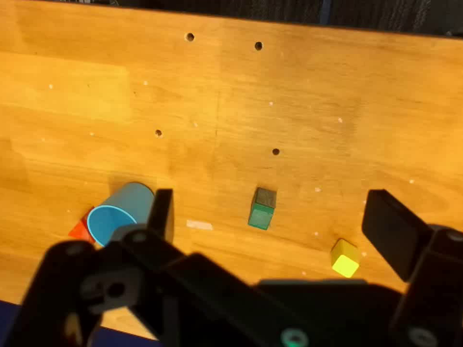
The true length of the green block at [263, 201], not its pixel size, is 2.1 in.
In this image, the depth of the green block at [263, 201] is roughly 18.6 in.
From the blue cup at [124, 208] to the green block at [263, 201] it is 7.3 in.
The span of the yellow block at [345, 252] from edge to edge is 1.6 in.
